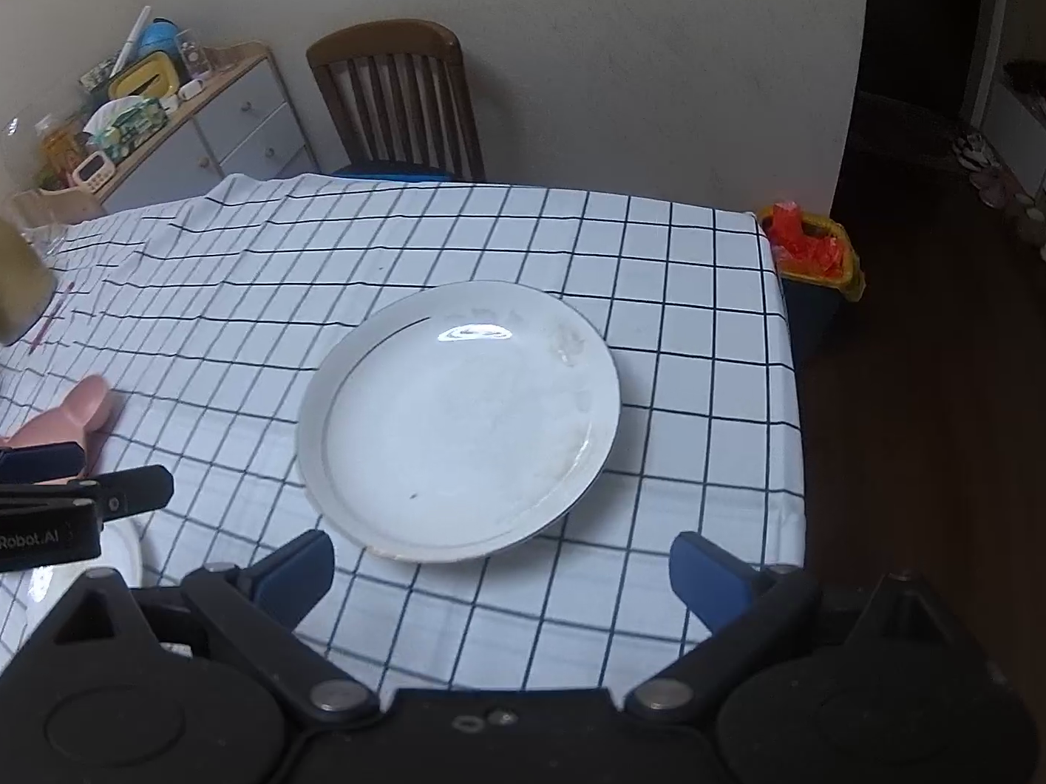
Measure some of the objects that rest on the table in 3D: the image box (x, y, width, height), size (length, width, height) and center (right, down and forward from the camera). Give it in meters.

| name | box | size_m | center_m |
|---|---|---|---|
| white plate | [296, 282, 324, 280] | [0.197, 0.195, 0.030] | [-0.043, 0.015, 0.346] |

